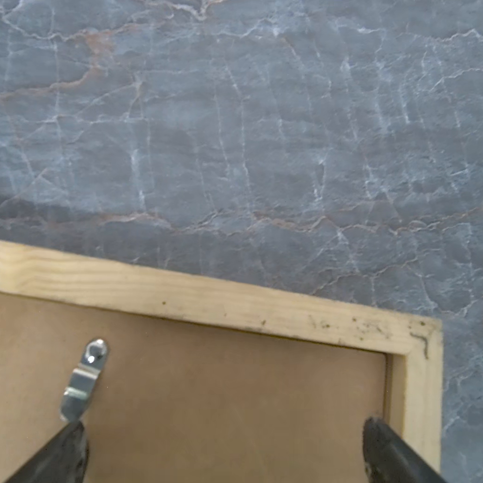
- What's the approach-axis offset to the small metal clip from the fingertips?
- 1.1 centimeters
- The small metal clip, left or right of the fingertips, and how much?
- 4.7 centimeters left
